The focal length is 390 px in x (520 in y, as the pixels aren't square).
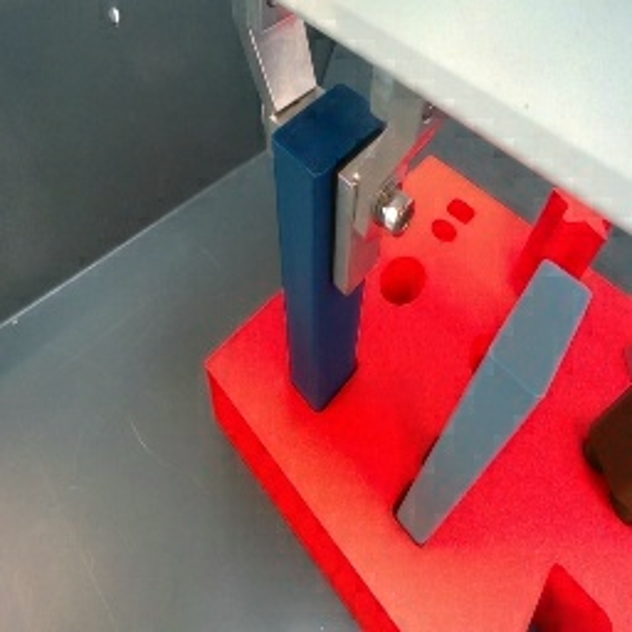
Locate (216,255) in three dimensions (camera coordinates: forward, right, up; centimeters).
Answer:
(31.8, -7.7, 3.7)

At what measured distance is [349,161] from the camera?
4.62 inches

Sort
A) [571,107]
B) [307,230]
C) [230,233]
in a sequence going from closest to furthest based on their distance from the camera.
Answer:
[571,107]
[307,230]
[230,233]

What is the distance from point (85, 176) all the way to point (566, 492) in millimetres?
339

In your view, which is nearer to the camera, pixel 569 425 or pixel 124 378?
pixel 569 425

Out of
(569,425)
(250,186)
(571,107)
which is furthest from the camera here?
(250,186)

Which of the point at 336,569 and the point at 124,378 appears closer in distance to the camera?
the point at 336,569

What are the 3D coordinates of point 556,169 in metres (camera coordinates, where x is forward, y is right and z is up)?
(0.064, 0.041, 0.018)

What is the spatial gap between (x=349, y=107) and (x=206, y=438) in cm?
17.8

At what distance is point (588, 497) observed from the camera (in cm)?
18.8

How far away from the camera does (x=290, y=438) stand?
19.3cm

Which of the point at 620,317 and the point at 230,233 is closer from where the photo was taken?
the point at 620,317

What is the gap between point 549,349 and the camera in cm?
10.2

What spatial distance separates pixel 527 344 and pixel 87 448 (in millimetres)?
240

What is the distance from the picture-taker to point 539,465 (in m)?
0.194

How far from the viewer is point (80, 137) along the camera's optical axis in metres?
0.273

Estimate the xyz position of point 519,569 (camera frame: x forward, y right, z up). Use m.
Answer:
(0.170, 0.094, -0.085)

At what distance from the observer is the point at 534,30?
6.2cm

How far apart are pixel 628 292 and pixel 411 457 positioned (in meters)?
0.226

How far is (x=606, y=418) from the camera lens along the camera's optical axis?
7.25 inches

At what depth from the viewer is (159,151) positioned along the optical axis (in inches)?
12.44

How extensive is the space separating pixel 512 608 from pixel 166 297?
25.7 cm

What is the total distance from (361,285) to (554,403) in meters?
0.130
